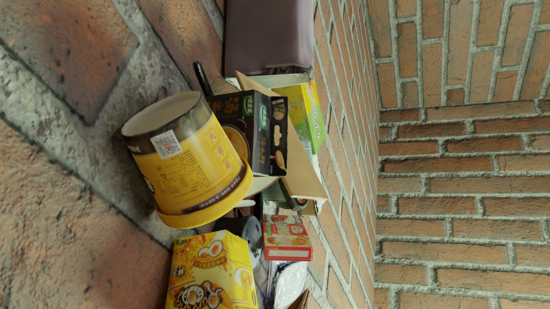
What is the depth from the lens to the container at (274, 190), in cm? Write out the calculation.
Opposite edges: (308, 140), (264, 200)
Physical size across the line of sight ≈ 14.4 cm
Size in the image = √((308 − 264)² + (200 − 140)²) = 74 px
Focal length ≈ 390 px
Depth = focal length × physical size / size in the image = 390 × 14.4 / 74 = 75.9 cm
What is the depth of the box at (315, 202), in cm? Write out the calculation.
Opposite edges: (317, 153), (309, 216)
Physical size across the line of sight ≈ 16.2 cm
Size in the image = √((317 − 309)² + (216 − 153)²) = 64 px
Depth = focal length × physical size / size in the image = 390 × 16.2 / 64 = 98.7 cm
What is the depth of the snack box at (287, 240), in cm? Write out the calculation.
Opposite edges: (263, 244), (311, 244)
Physical size across the line of sight ≈ 8.3 cm
Size in the image = 311 − 263 = 48 px
Depth = focal length × physical size / size in the image = 390 × 8.3 / 48 = 67.4 cm
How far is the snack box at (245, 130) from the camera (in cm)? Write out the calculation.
Opposite edges: (254, 90), (255, 175)
Physical size across the line of sight ≈ 11.7 cm
Size in the image = √((255 − 254)² + (175 − 90)²) = 85 px
Depth = focal length × physical size / size in the image = 390 × 11.7 / 85 = 53.7 cm
